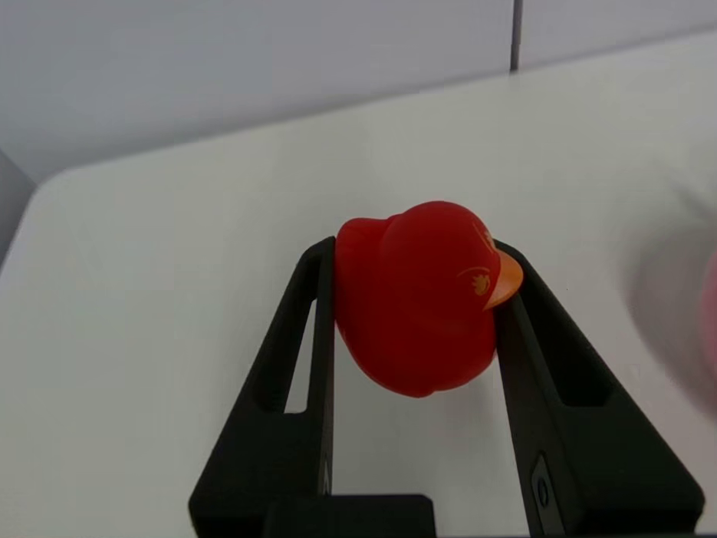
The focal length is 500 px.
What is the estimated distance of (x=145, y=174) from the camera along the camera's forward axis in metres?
0.374

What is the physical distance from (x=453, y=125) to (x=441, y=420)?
0.689ft

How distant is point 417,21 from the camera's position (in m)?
0.336

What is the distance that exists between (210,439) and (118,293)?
0.122 meters

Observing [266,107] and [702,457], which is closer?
[702,457]

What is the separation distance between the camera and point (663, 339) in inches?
8.95

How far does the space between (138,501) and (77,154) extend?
291 millimetres

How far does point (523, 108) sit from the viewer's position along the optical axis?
34.3 cm

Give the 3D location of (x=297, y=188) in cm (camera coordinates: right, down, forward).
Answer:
(-4.1, -5.4, 33.6)

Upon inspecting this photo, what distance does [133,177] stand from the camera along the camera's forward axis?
14.74 inches

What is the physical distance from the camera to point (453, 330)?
0.332ft

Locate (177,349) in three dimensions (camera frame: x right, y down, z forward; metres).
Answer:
(-0.100, 0.045, 0.276)

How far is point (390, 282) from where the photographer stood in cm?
10.3

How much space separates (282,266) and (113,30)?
194 millimetres

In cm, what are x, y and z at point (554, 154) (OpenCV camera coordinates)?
(12.5, -7.3, 31.1)

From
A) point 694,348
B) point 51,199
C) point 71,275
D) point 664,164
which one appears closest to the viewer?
point 694,348

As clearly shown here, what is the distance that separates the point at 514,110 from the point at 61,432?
338mm

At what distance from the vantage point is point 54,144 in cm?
39.5

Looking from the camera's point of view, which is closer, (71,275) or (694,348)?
(694,348)

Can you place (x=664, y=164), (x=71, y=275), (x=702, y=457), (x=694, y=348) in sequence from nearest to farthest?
(x=702, y=457) < (x=694, y=348) < (x=664, y=164) < (x=71, y=275)

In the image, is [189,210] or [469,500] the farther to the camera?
[189,210]

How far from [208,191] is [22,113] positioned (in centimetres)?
15.6

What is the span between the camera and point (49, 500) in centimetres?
23.8
